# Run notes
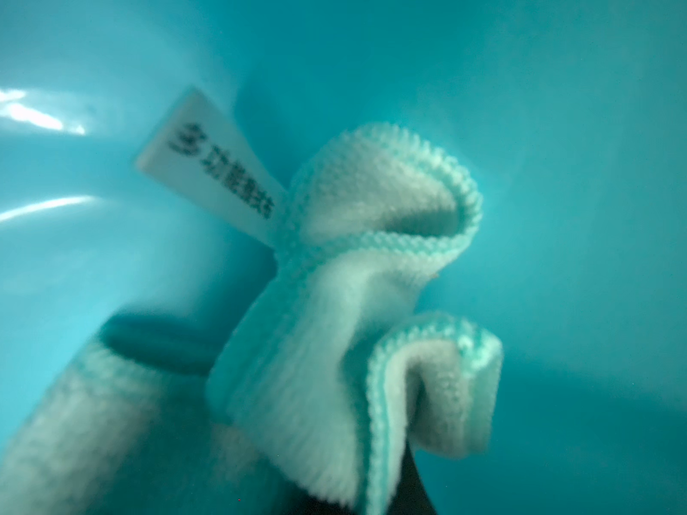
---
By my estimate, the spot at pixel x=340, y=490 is 0.062 meters from the camera.
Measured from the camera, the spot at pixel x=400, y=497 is 0.060 meters away.
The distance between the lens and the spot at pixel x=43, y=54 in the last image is 0.052 meters.
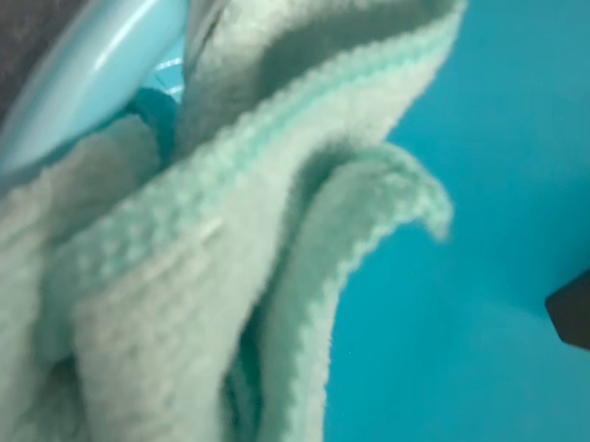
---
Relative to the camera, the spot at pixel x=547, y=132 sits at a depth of 0.167 meters.
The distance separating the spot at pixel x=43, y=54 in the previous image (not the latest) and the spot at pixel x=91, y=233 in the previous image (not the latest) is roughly 0.031 meters.
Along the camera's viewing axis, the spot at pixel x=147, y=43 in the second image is 0.069 meters out.
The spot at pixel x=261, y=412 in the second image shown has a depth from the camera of 0.071 meters.
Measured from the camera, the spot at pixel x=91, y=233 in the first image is 0.067 meters away.
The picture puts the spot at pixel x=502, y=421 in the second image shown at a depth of 0.194 meters.
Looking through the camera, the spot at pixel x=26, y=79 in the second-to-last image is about 0.053 meters away.
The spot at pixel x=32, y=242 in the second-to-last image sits 0.064 meters from the camera.
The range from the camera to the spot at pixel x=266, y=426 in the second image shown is 0.069 meters.
